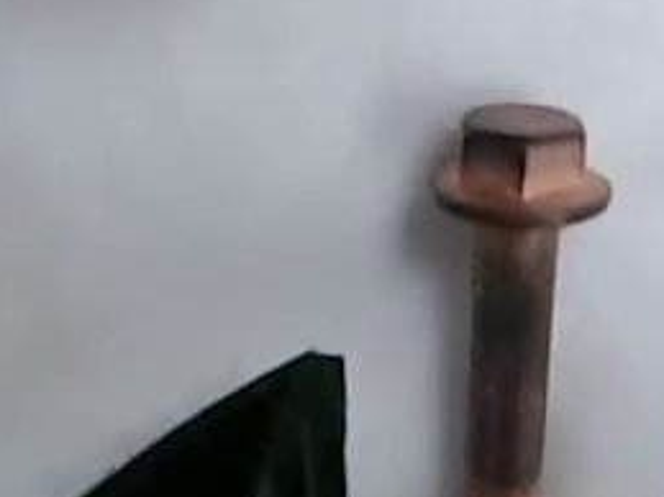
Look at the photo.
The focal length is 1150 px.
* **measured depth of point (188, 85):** 151 millimeters.
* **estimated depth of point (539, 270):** 147 millimeters.
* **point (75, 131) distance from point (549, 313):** 66 millimeters.
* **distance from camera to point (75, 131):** 153 millimeters.
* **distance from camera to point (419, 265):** 156 millimeters.
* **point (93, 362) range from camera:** 161 millimeters.
